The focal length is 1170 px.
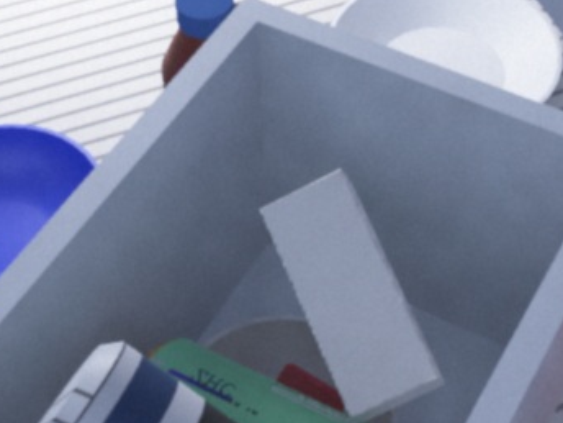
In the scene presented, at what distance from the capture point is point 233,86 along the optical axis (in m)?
0.554

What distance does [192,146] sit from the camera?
539 millimetres

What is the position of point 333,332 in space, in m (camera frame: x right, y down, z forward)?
(0.022, 0.050, 0.488)

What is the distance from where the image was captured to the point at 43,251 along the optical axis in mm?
467

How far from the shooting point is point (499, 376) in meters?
0.425

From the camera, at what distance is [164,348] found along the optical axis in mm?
511

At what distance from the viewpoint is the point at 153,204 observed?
1.722 ft

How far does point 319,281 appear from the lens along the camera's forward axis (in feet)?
1.623

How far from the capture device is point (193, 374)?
500mm

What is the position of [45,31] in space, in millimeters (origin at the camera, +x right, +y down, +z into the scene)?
(-160, -121, 803)

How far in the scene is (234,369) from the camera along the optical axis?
509mm
